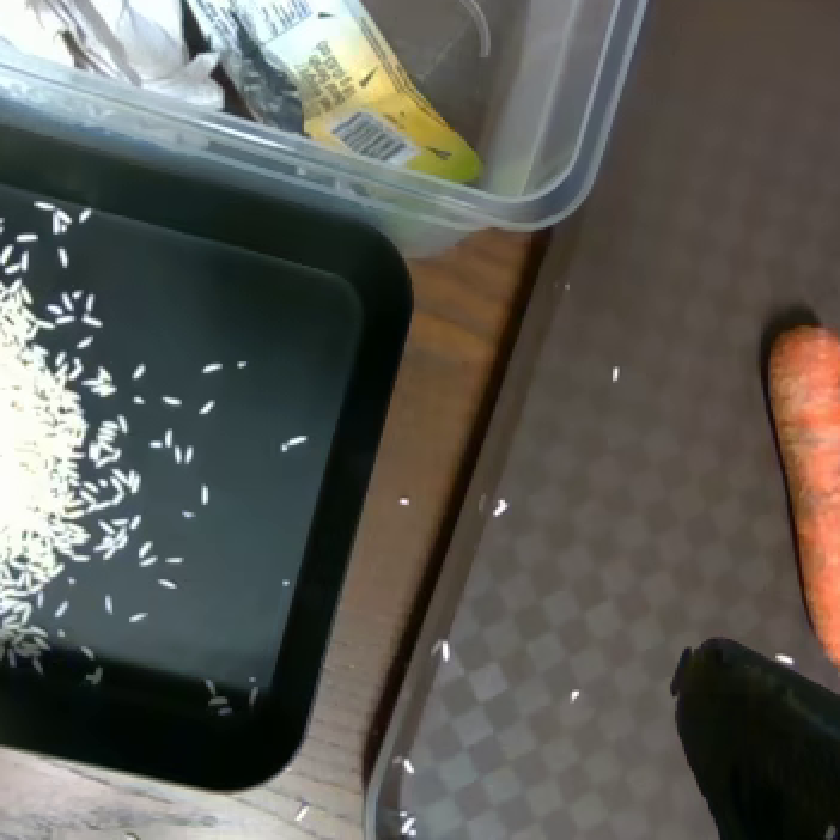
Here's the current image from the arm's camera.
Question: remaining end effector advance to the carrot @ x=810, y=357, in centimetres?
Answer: approximately 19.0 centimetres

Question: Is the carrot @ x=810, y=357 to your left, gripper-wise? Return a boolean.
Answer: false

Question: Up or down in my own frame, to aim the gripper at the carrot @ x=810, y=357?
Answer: down

